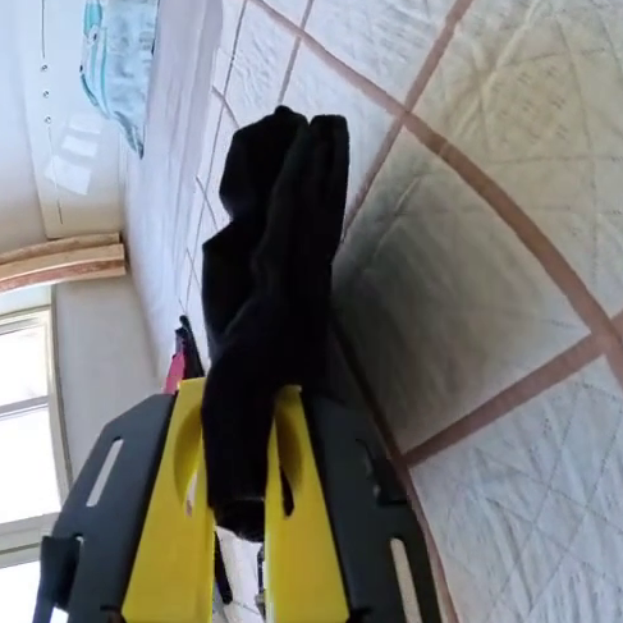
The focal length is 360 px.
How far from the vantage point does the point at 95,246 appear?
2.080 meters

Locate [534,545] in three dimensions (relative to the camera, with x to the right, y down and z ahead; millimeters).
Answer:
(154, 134, 177)

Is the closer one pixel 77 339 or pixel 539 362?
pixel 539 362

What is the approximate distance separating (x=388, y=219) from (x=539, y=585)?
0.291 meters

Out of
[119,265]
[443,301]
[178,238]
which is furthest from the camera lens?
[119,265]

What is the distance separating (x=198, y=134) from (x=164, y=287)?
2.253ft

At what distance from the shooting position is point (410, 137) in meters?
0.274

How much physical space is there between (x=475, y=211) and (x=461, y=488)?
0.637 feet

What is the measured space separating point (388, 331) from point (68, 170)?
2.319 metres

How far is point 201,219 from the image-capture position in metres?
0.775

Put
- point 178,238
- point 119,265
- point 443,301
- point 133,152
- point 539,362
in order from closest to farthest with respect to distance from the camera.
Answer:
point 539,362 < point 443,301 < point 178,238 < point 133,152 < point 119,265

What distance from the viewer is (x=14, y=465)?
140.3 centimetres

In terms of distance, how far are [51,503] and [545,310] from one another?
6.963 feet

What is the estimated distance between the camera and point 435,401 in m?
0.265

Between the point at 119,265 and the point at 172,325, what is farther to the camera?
the point at 119,265

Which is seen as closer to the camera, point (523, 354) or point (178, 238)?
point (523, 354)

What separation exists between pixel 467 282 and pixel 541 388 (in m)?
0.085

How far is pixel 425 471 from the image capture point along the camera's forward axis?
27.0cm

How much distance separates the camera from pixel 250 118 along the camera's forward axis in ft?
1.705

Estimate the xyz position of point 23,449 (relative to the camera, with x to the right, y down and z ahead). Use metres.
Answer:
(-1.629, 0.673, 1.480)

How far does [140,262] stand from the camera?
1789 millimetres

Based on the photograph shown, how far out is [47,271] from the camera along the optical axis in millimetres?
1863

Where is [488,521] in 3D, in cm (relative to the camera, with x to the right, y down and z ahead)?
(13.4, 13.6, 21.2)
